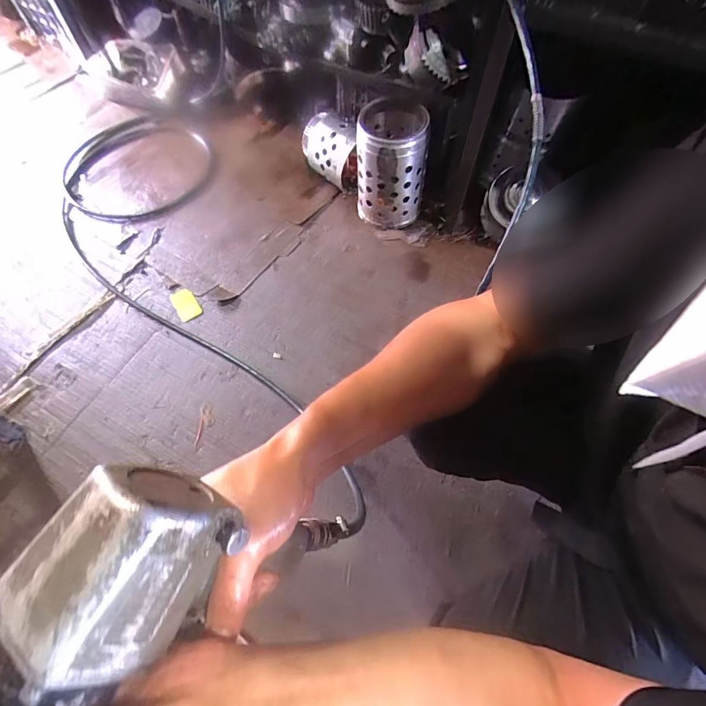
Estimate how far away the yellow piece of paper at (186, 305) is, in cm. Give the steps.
Edges: (177, 289), (195, 318)
Real size: about 8.4 cm
Size in the image = sqrt((195 - 177)^2 + (318 - 289)^2) = 34 px
Focal length: about 400 px
Depth = focal length * real size / size in the image = 400 * 8.4 / 34 = 98.8 cm
